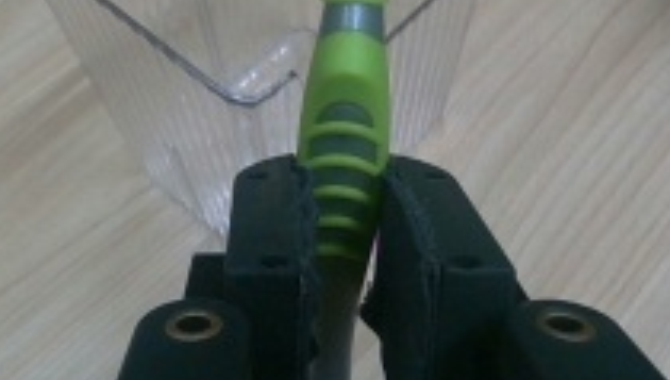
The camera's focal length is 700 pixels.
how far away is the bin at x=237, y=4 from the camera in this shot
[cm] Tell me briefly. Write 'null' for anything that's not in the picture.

I'd say 26.6cm.

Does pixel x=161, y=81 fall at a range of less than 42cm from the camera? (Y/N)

Y

